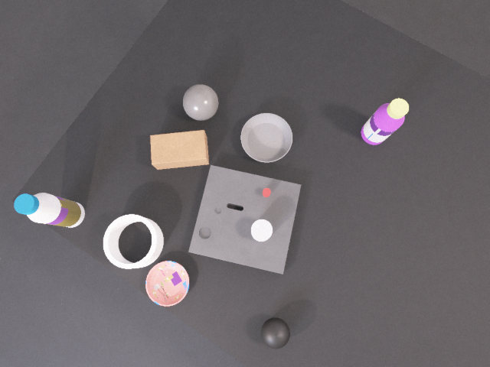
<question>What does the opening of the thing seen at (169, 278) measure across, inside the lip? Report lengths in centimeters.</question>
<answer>Approx. 7.2 centimeters.</answer>
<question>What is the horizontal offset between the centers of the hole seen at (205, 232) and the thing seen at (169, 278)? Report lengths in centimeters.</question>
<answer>Approx. 10.8 centimeters.</answer>
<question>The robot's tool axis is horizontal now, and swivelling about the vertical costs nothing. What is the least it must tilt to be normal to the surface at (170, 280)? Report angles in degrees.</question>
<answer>Approx. 90 degrees.</answer>
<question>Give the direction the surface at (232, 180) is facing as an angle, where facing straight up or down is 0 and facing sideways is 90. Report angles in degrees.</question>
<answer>Approx. 0 degrees.</answer>
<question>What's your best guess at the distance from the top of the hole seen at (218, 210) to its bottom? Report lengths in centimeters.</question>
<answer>Approx. 0.3 centimeters.</answer>
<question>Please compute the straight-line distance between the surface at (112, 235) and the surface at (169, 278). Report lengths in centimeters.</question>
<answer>Approx. 12.7 centimeters.</answer>
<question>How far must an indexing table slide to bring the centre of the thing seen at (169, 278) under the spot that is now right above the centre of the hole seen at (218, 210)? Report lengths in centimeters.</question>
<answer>Approx. 15.4 centimeters.</answer>
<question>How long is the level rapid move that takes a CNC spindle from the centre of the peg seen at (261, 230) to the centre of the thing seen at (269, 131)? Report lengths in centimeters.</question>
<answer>Approx. 17.5 centimeters.</answer>
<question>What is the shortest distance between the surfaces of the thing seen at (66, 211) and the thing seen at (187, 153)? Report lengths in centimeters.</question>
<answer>Approx. 15.4 centimeters.</answer>
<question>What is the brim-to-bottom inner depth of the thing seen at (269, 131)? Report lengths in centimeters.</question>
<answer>Approx. 1.9 centimeters.</answer>
